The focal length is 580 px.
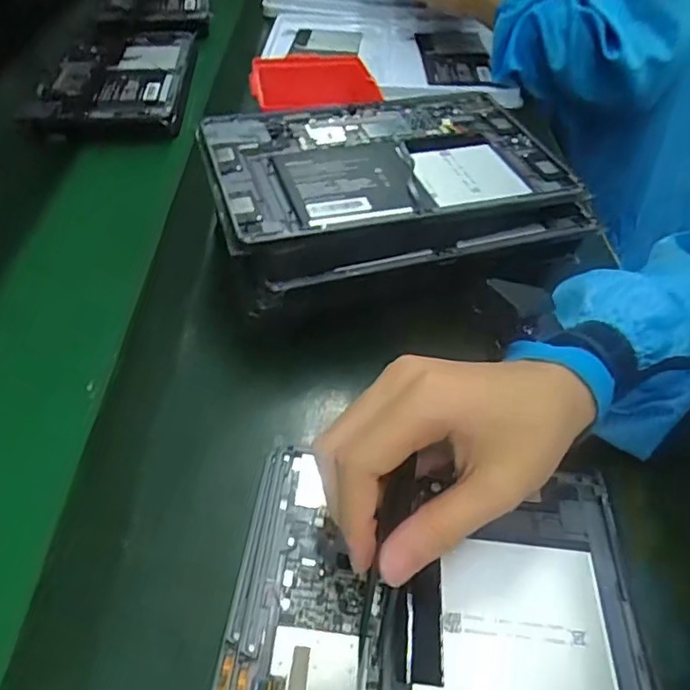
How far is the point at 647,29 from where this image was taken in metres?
0.61

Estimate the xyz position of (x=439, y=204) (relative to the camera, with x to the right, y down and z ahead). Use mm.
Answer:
(65, -98, 407)

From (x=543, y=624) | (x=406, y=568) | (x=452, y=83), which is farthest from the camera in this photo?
(x=452, y=83)

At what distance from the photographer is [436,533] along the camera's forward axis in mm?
232

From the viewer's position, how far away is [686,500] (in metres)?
0.40

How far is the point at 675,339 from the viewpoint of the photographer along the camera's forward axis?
1.079ft

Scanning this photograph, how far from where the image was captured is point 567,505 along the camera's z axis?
29.2 cm

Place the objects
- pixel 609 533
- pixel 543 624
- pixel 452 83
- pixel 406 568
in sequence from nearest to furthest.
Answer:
pixel 406 568
pixel 543 624
pixel 609 533
pixel 452 83

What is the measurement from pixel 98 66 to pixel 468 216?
23.65 inches

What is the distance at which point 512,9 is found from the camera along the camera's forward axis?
0.73m

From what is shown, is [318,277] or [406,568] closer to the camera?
[406,568]

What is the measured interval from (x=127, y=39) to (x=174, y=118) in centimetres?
26.7

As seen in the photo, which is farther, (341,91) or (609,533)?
(341,91)

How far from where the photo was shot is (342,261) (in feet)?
1.29

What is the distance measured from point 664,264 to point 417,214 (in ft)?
0.56

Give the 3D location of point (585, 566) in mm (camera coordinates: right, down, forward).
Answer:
(111, 102, 270)

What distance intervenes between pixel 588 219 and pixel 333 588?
1.091ft

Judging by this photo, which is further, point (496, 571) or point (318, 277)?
point (318, 277)

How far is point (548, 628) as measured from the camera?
0.818 ft

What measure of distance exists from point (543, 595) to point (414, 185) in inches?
10.90

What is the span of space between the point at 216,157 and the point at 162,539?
27.2cm

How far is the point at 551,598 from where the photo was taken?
258mm

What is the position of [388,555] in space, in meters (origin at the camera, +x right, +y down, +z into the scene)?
(0.017, 0.082, 0.227)
